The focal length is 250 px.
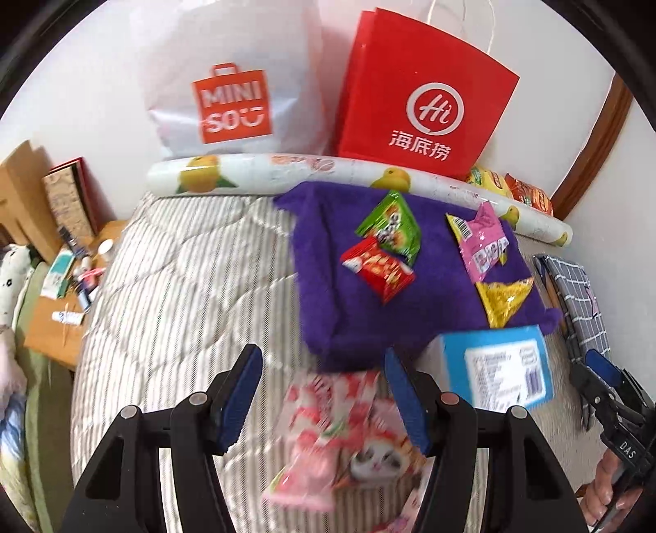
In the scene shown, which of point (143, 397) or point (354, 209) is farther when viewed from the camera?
point (354, 209)

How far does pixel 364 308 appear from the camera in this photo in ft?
0.804

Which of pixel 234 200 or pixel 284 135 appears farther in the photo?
pixel 234 200

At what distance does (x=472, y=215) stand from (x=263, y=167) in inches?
12.32

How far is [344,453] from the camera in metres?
0.150

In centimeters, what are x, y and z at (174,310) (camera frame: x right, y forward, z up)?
(-14.7, 21.6, -2.5)

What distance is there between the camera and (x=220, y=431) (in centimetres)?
6.3

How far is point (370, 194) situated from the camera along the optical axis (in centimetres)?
30.7

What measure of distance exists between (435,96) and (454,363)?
0.313m

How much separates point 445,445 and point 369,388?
124mm

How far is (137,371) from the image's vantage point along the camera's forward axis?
0.176m

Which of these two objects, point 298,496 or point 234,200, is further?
point 234,200

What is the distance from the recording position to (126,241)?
244 mm

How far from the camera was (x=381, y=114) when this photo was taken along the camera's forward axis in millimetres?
270

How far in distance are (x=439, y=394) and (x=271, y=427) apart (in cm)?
15.2

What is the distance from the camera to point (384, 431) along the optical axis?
0.478ft

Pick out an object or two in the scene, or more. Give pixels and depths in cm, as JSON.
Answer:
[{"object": "red packet", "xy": [377, 269], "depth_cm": 24.9}, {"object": "fruit-print roll", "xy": [246, 172], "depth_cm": 27.2}, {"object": "pink-and-white snack packet", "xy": [328, 431], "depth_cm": 15.6}, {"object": "red paper bag", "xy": [422, 90], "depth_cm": 23.0}, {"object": "striped bed", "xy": [176, 287], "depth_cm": 22.9}, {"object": "pink packet", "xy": [482, 242], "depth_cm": 28.2}]

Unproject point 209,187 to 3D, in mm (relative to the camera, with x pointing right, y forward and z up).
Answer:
(-145, 280, 122)
